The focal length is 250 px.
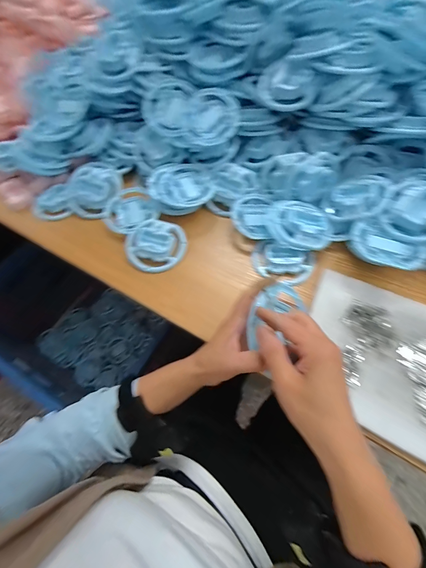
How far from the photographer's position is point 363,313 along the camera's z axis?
0.39 metres

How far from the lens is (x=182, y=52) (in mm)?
490

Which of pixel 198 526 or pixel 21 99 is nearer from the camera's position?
pixel 198 526

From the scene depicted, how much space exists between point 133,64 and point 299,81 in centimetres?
31.5

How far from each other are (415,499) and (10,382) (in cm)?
158.6

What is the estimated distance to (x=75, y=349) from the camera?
105.1 cm

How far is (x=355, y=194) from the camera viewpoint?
0.43 m

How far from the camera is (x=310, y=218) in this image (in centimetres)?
43.4

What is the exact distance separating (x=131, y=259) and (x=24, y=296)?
78.7cm

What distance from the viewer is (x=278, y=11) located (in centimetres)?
41.8

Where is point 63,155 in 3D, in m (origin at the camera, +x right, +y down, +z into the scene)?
(-0.322, -0.278, 0.549)

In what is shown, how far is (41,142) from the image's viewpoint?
1.772ft

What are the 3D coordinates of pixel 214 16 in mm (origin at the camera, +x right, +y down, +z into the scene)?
(3, -488, 464)

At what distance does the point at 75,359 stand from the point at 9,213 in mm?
677

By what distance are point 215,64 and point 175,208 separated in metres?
0.27

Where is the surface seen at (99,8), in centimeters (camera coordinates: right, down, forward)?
(-32.8, -79.6, 73.5)

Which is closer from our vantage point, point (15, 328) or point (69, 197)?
point (69, 197)

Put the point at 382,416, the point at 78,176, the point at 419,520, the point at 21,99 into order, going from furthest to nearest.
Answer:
the point at 419,520 → the point at 21,99 → the point at 78,176 → the point at 382,416

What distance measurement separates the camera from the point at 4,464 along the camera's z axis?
0.739 ft

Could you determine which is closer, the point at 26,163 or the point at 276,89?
the point at 276,89

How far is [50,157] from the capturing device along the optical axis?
1.785ft

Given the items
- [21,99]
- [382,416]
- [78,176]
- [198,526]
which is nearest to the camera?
[198,526]

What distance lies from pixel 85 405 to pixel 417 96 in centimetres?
66.5
